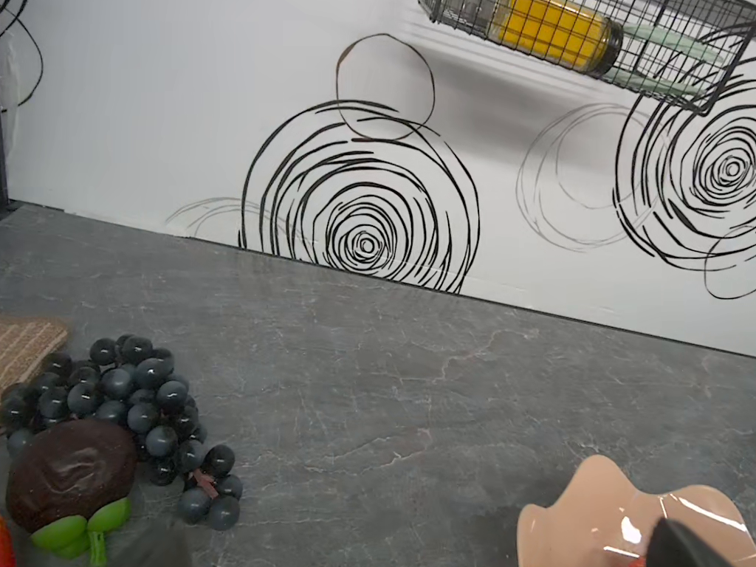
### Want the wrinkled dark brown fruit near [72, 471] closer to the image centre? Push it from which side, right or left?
Left.

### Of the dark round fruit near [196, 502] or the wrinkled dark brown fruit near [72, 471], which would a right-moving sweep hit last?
The dark round fruit.

